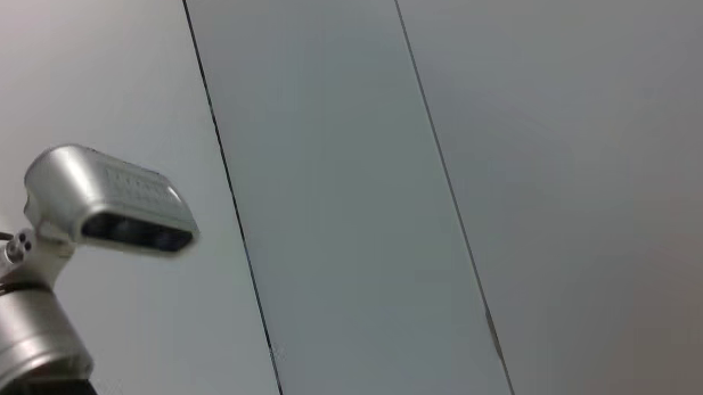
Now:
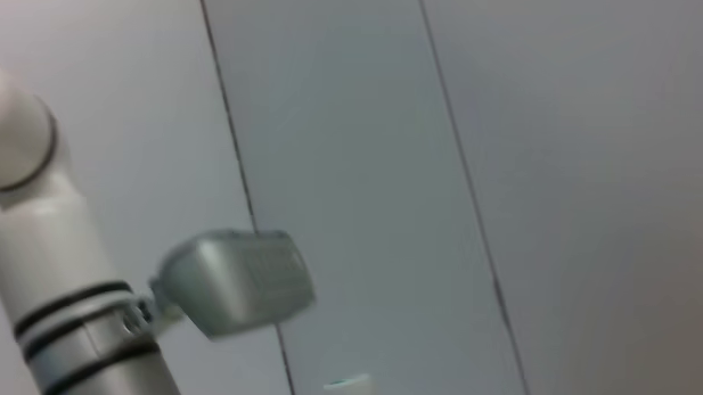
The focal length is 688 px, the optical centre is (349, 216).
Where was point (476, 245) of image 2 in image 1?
[467, 276]
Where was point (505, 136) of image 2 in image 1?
[491, 169]
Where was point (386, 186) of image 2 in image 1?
[377, 218]
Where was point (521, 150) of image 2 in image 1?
[507, 183]
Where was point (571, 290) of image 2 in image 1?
[560, 320]
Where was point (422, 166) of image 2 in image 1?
[412, 199]
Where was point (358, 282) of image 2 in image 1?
[351, 314]
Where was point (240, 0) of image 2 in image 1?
[232, 38]
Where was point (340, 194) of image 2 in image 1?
[332, 226]
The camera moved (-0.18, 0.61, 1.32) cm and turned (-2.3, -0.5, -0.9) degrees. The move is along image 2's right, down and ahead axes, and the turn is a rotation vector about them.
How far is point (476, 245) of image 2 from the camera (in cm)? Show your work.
Match in image 1: (467, 276)
Lens distortion: small
With the camera's turn undone = (467, 276) rotated by (2.3, 0.5, 0.9) degrees = (472, 250)
Shift in y = 250 - 245 = 5 px, too small to triangulate
Depth by eye: about 70.9 cm
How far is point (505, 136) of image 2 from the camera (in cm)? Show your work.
Match in image 1: (491, 169)
Lens distortion: small
With the camera's turn undone = (491, 169) rotated by (2.3, 0.5, 0.9) degrees = (499, 143)
Shift in y = 143 - 136 = 7 px, too small to triangulate
Depth by eye: about 66.9 cm
